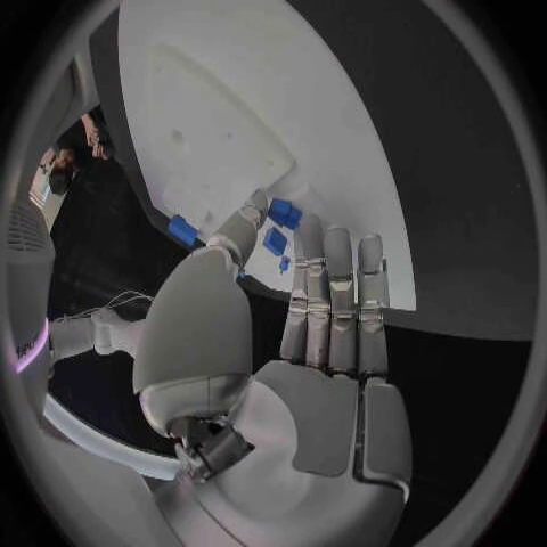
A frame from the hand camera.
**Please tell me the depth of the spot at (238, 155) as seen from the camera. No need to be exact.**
I'd estimate 0.10 m.

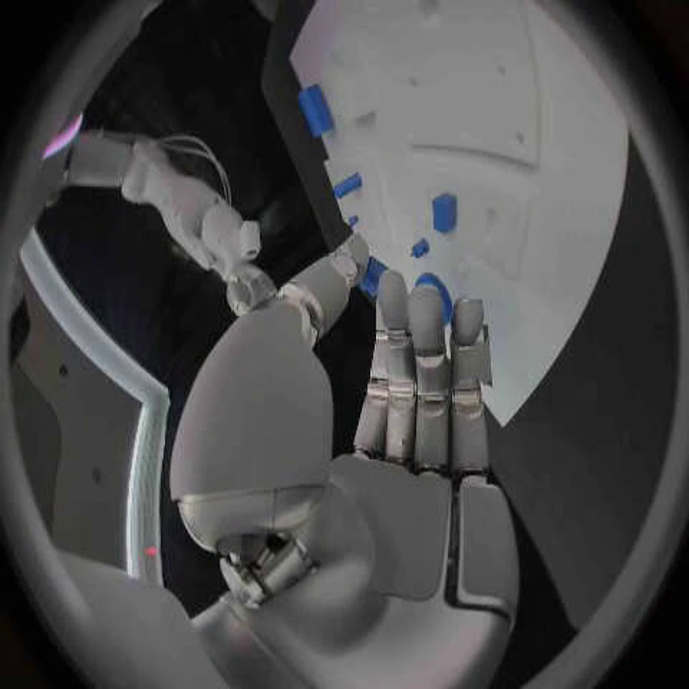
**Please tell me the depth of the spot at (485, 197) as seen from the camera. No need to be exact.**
I'd estimate 0.10 m.

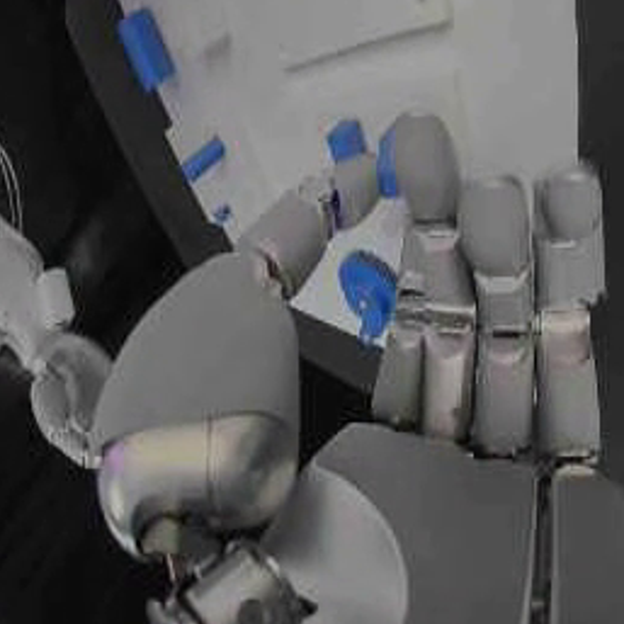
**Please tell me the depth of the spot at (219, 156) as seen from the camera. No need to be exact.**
I'd estimate 0.27 m.

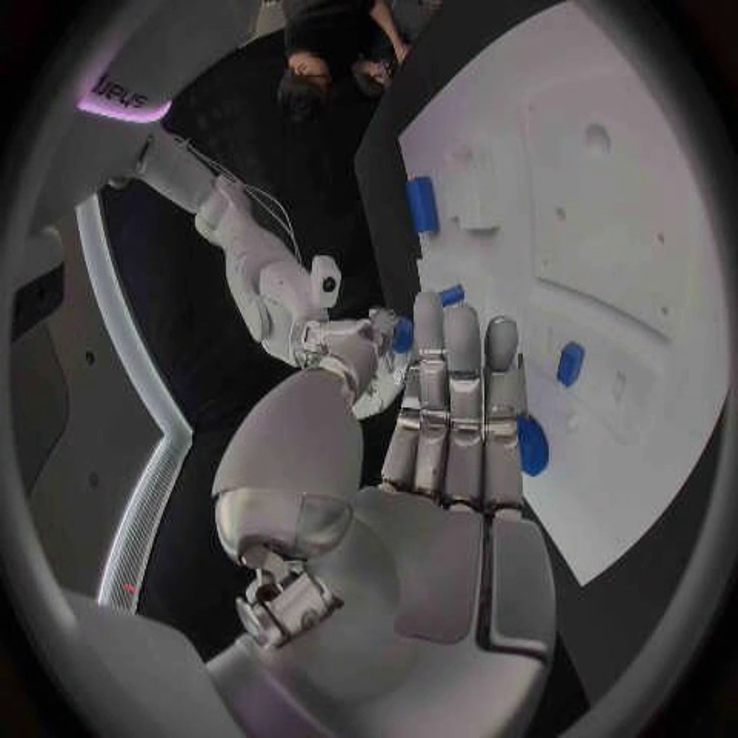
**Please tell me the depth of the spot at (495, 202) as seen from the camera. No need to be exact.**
I'd estimate 0.15 m.

